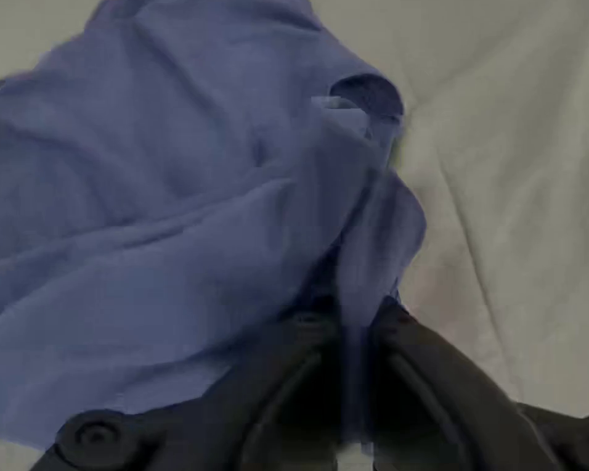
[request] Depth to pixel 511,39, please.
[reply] 17.8 centimetres
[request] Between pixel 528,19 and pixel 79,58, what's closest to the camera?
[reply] Pixel 528,19
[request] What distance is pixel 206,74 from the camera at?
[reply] 19.1 centimetres
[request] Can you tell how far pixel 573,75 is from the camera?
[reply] 16.0 centimetres
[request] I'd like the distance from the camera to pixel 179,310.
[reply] 15.5 centimetres
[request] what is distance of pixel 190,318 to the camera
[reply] 15.4 centimetres
